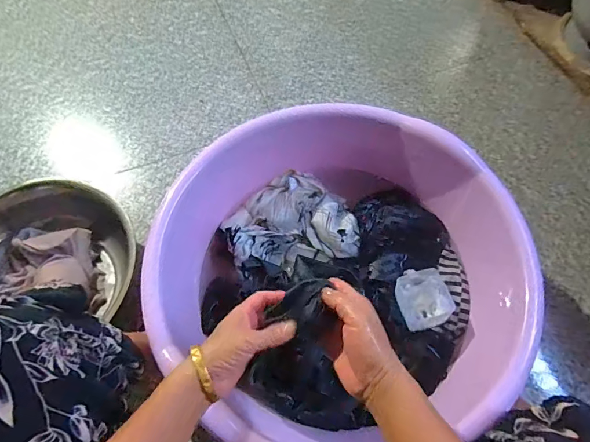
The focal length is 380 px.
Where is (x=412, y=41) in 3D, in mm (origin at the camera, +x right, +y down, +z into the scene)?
(331, -506, 1089)

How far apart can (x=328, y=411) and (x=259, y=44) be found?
37.76 inches

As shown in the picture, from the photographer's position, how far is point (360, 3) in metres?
1.169

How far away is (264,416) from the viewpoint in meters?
0.560

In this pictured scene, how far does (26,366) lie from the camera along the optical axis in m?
0.301

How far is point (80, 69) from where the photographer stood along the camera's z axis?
105.2cm

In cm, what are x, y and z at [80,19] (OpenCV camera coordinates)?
(-64.0, -60.0, 114.1)

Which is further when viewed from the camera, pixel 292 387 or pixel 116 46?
pixel 116 46

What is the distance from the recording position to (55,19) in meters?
1.143

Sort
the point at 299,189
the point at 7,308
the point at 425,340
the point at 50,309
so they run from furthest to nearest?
the point at 299,189 > the point at 425,340 > the point at 50,309 > the point at 7,308

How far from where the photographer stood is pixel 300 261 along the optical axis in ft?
2.256

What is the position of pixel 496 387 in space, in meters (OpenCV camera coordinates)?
(0.260, 0.215, 0.490)

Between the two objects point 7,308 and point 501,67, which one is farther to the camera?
point 501,67

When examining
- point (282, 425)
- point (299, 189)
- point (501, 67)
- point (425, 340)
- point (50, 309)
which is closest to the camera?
point (50, 309)

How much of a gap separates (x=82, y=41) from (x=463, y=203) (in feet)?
3.669

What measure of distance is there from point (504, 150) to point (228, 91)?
27.66 inches

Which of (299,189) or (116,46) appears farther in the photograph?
(116,46)

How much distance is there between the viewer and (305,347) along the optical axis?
24.01 inches

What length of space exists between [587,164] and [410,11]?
646 millimetres

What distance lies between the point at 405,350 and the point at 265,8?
1.044 meters

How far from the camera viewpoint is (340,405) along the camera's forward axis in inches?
22.53

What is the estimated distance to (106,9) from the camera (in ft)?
3.805

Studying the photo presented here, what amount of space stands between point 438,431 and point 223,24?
1163 millimetres
